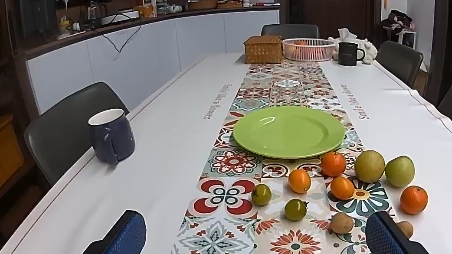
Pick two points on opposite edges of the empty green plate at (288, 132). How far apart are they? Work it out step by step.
True span ~ 22.1 cm
Edges: (232, 132), (345, 132)
Span in pixels = 345 - 232 = 113 px
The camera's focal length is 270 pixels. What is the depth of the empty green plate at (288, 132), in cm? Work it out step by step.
Depth = focal length * true span / span in pixels = 270 * 22.1 / 113 = 52.8 cm
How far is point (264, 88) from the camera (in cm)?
82.3
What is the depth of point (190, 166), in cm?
46.1
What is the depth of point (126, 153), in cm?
48.5
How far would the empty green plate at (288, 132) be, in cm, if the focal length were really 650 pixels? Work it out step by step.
Depth = focal length * true span / span in pixels = 650 * 22.1 / 113 = 127.1 cm
